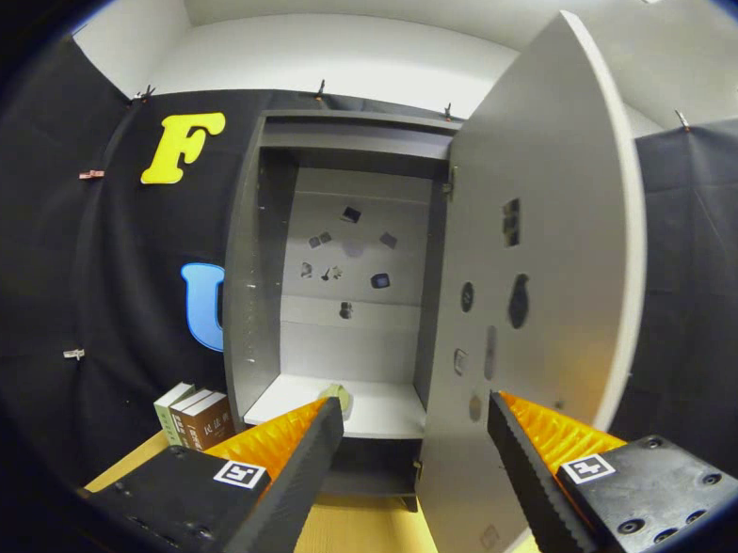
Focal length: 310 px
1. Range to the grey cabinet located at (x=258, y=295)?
57.4 cm.
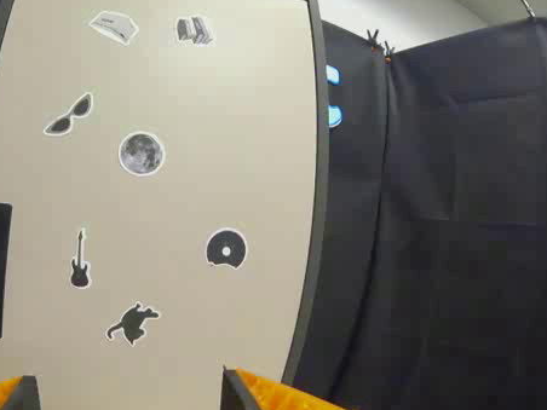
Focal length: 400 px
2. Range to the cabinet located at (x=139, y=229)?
33.3 cm.
